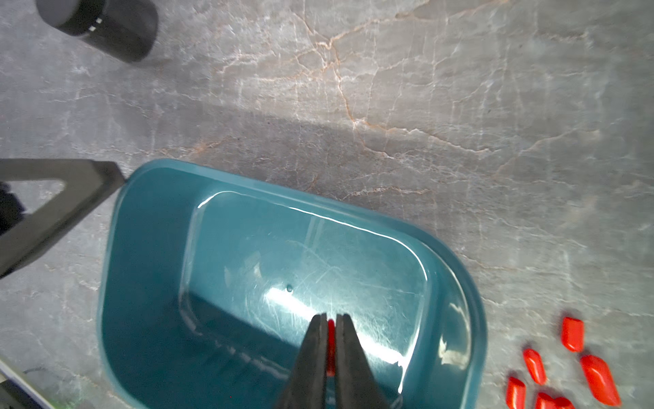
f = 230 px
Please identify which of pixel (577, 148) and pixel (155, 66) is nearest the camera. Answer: Pretty sure it's pixel (577, 148).
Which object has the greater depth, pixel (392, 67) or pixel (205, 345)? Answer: Pixel (205, 345) is further.
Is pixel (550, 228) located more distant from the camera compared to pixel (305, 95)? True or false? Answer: false
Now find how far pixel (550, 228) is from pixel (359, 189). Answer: Roughly 5.0 inches in a straight line.
